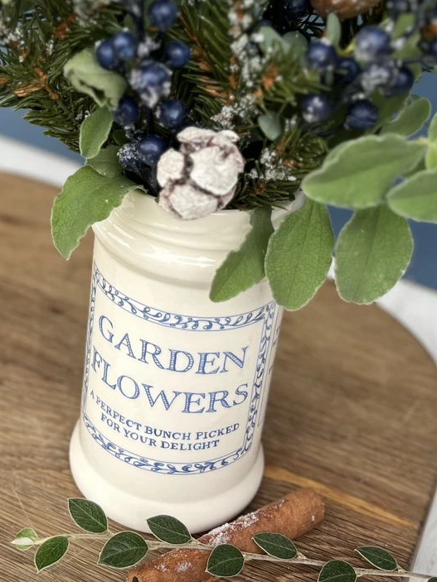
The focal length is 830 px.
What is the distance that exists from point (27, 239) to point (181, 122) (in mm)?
502

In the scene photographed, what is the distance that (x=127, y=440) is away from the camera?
1.78ft

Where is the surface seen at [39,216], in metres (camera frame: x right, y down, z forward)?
(-0.20, -0.08, 0.91)

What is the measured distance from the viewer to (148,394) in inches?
20.4

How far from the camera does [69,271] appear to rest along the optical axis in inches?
33.4

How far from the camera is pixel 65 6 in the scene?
1.30 ft

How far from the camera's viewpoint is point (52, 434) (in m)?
0.66

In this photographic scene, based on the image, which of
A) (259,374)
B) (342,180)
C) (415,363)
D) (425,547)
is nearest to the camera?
(342,180)

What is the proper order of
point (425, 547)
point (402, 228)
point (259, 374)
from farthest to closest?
point (425, 547) → point (259, 374) → point (402, 228)

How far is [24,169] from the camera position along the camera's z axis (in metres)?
1.15

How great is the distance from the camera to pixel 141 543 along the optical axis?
0.53 m

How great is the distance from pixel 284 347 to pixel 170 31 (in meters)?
0.44

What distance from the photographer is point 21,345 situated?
0.75 m

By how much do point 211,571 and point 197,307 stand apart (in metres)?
0.17

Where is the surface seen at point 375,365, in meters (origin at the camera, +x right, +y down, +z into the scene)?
(0.15, 0.07, 0.79)

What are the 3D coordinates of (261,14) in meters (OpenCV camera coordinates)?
(0.02, -0.14, 0.41)

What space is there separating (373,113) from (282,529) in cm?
32

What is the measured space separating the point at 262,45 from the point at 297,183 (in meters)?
0.09

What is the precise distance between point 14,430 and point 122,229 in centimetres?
25

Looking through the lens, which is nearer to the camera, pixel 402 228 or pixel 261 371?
pixel 402 228

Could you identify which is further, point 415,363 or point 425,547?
point 415,363

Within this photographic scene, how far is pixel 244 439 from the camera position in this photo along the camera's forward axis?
22.3 inches

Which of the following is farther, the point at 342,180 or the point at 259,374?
the point at 259,374
